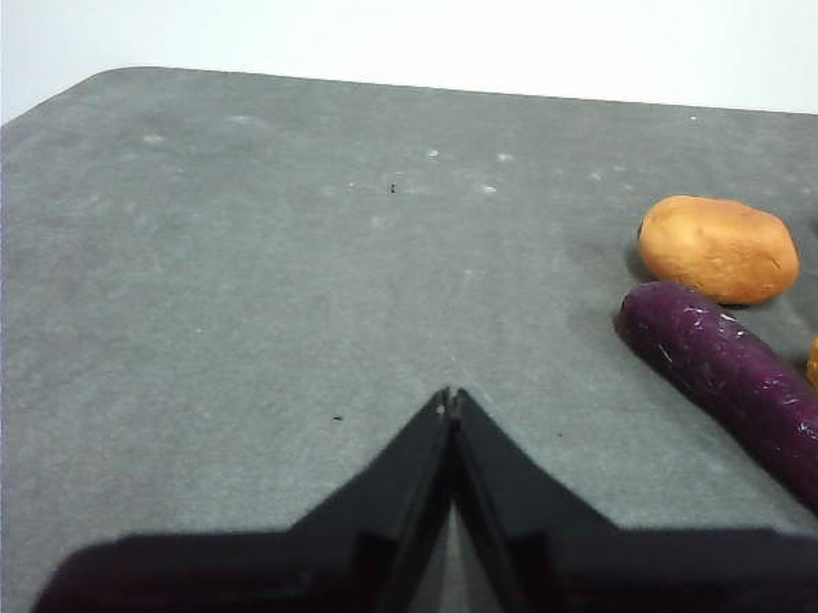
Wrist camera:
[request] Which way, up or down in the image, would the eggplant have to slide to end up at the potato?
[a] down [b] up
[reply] b
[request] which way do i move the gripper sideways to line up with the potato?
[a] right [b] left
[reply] a
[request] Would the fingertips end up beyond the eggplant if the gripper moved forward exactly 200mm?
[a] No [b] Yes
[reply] b
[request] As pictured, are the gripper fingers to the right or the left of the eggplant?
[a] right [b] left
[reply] b
